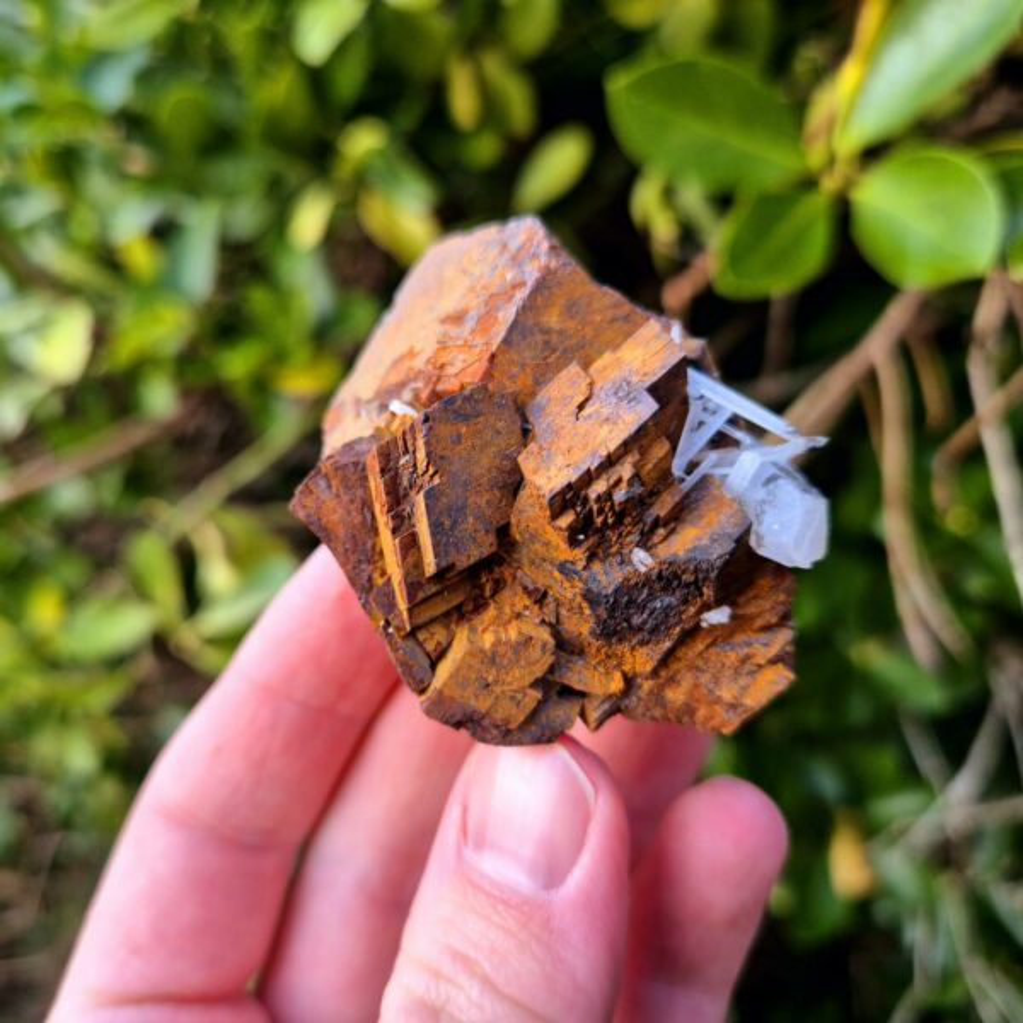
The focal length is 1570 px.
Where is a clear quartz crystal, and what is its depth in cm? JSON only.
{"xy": [754, 471], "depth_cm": 17.1}
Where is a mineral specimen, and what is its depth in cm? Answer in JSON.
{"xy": [560, 500], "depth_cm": 16.4}
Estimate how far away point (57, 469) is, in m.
0.256
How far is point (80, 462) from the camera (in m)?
0.255
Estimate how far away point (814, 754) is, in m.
0.241
